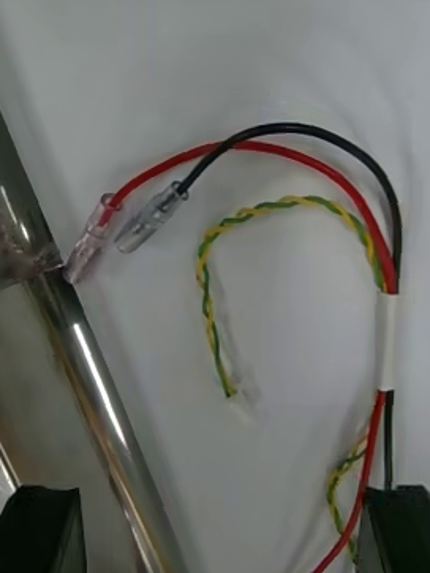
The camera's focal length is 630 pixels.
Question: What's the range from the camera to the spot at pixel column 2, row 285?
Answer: It's 5.8 inches away.

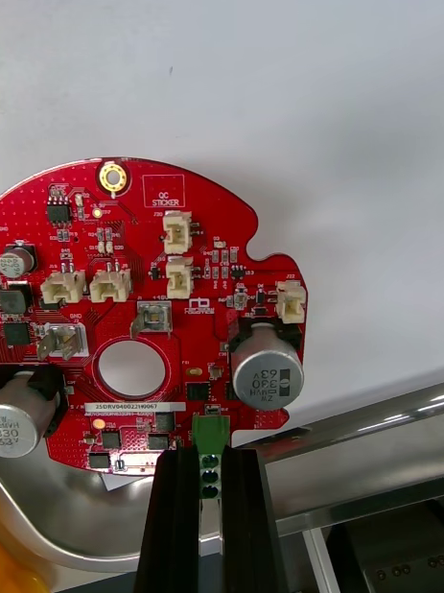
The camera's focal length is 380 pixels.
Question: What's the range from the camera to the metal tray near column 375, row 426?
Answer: It's 6.2 inches away.

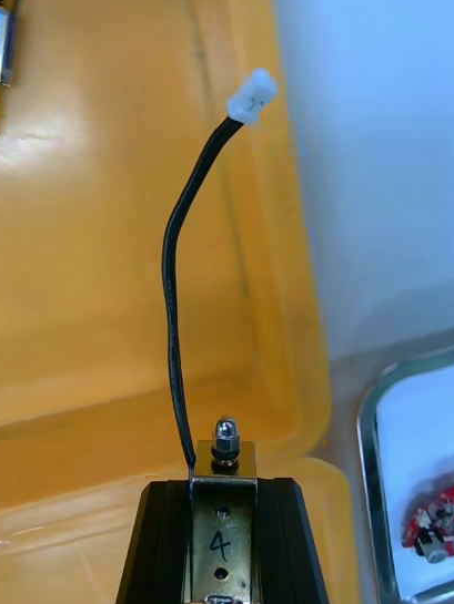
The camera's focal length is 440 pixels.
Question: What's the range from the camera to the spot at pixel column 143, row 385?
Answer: It's 10.3 inches away.

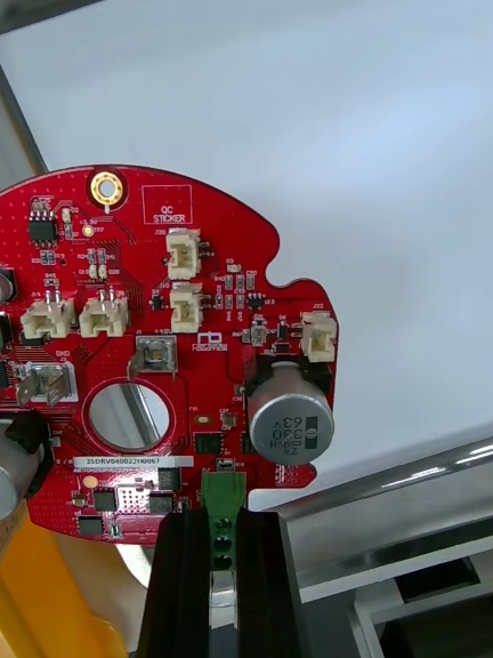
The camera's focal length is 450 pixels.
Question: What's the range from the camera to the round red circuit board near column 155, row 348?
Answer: It's 3.8 inches away.

